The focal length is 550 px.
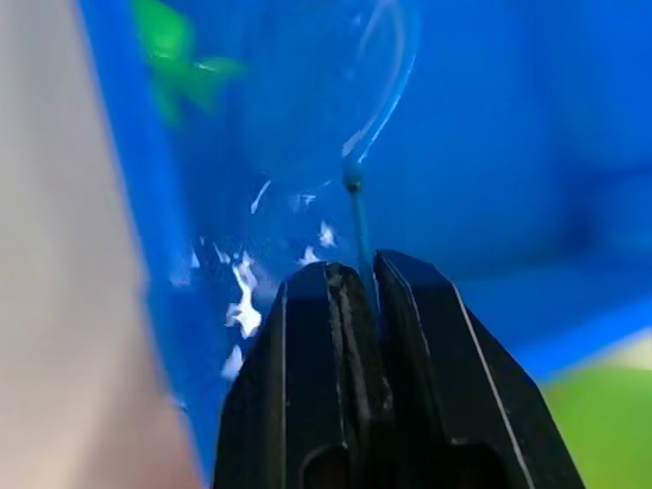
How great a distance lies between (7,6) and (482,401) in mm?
152

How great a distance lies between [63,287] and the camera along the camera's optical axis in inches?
5.35

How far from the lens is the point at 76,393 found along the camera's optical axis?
5.30 inches

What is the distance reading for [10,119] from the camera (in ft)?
0.454

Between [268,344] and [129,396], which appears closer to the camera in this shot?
[268,344]

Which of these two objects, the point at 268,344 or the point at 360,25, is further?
the point at 360,25

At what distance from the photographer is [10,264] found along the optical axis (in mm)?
135

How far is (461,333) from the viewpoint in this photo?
6.7cm

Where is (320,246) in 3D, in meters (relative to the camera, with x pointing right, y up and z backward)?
(-0.001, -0.001, -0.152)

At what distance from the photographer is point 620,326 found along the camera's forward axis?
15.9 cm

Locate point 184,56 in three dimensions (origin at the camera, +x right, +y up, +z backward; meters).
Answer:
(-0.037, 0.049, -0.142)

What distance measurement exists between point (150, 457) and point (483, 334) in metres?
0.103

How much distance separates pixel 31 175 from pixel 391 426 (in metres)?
0.119

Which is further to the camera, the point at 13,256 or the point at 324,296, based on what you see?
the point at 13,256

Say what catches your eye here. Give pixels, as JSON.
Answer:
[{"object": "tub", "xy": [595, 78]}, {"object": "net", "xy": [324, 84]}]

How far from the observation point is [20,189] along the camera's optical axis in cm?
13.7

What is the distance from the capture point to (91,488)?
133 mm
